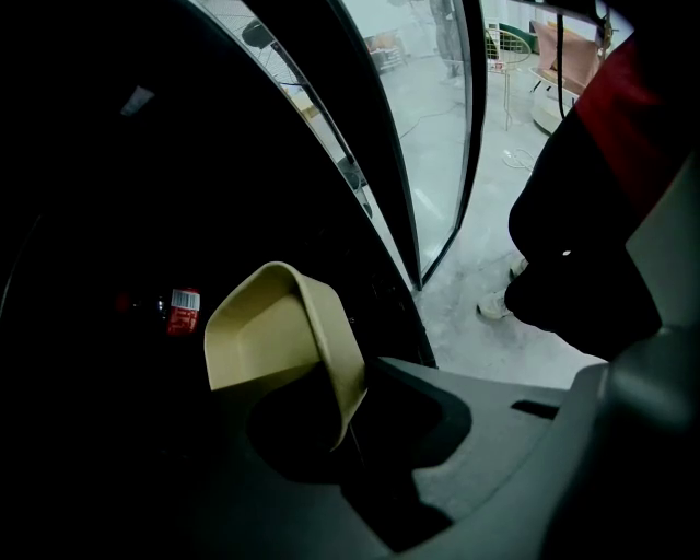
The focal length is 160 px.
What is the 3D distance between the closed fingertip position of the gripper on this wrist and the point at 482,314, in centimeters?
83.3

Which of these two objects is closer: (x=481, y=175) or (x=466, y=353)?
(x=466, y=353)

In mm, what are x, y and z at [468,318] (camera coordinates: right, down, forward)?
(569, 192, 694)

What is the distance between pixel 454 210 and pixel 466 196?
116 mm

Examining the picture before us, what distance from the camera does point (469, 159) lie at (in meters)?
0.361

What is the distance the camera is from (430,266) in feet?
2.588

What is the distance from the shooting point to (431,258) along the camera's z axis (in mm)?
777

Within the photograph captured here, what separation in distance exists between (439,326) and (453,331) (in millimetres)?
75

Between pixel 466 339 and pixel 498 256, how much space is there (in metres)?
0.459

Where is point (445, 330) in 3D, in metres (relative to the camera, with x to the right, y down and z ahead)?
(0.462, 0.253, 0.727)

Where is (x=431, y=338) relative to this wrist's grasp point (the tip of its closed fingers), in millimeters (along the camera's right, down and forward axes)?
(389, 241, 638)

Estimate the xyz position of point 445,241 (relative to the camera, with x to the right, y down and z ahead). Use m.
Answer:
(0.483, -0.197, 0.770)

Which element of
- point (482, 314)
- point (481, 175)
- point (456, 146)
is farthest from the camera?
point (481, 175)

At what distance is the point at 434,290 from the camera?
796 mm

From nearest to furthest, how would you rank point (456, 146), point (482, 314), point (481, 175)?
1. point (456, 146)
2. point (482, 314)
3. point (481, 175)

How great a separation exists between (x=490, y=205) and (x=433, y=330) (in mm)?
797

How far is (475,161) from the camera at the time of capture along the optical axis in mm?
366

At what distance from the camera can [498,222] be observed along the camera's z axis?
71.3cm

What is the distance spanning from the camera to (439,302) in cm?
77.3

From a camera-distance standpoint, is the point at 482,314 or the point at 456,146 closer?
the point at 456,146

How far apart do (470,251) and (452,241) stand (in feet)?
0.369

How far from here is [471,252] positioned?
0.752 m

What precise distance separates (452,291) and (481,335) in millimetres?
260

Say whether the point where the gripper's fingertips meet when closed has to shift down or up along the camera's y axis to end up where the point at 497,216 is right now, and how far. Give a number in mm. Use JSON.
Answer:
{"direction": "up", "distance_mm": 413}

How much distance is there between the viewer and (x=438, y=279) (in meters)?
0.801
